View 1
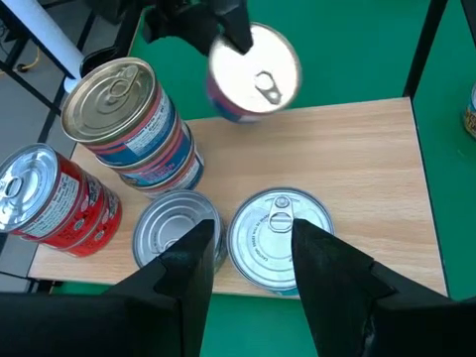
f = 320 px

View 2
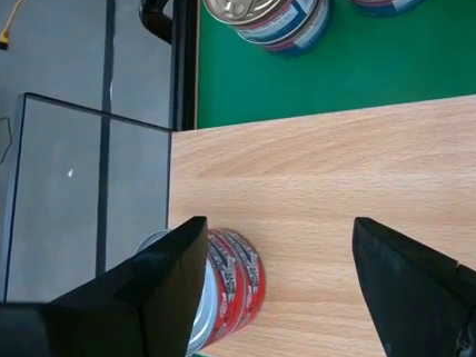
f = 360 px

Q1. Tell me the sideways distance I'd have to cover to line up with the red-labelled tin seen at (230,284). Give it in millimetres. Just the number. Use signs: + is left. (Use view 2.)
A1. 23

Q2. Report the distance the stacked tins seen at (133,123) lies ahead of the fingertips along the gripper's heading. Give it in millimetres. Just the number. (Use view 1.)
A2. 144

